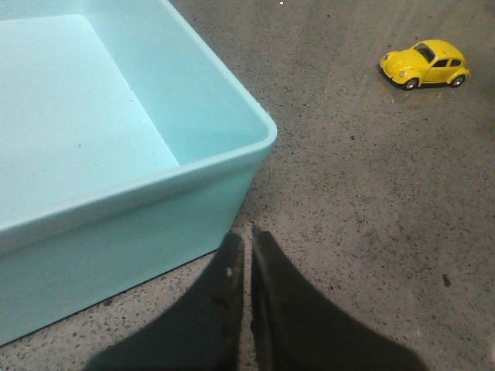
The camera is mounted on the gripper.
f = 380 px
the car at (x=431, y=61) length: 0.092 m
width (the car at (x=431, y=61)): 0.049 m
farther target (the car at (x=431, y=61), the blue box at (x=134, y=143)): the car
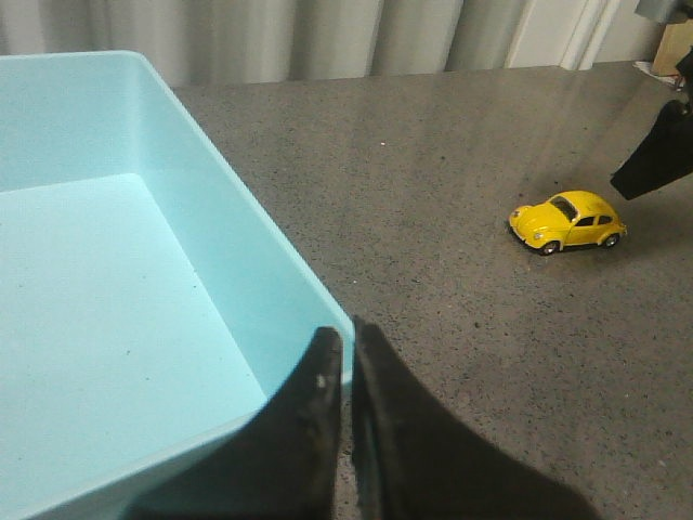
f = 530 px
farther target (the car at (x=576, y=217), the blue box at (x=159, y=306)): the car
